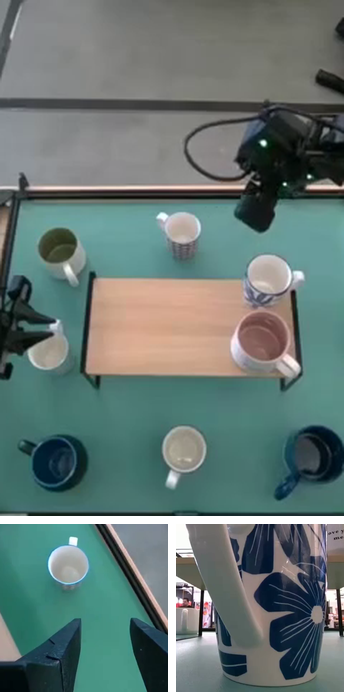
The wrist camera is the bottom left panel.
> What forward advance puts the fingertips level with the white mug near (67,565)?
13.3 in.
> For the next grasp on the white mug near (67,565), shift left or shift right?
Left.
